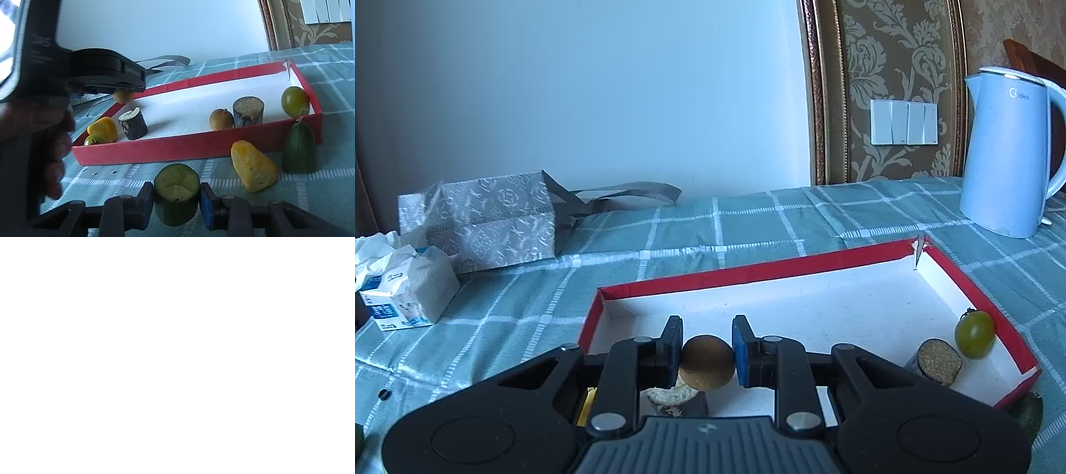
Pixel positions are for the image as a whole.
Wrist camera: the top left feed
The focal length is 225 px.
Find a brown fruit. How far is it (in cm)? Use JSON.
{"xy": [220, 119], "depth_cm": 25.4}
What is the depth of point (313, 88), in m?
0.297
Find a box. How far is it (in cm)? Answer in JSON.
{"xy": [199, 148], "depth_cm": 22.7}
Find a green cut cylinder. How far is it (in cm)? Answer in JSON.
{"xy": [176, 196], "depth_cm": 12.4}
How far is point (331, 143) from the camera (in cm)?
18.9
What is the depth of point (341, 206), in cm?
12.7
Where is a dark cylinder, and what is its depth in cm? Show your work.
Location: (133, 124)
Endpoints: (122, 129), (144, 120)
Size in pixels = sqrt((144 - 122)^2 + (129 - 120)^2) = 24 px
Real size ≈ 3.4 cm
Depth = focal length * real size / size in pixels = 225 * 3.4 / 24 = 31.9 cm
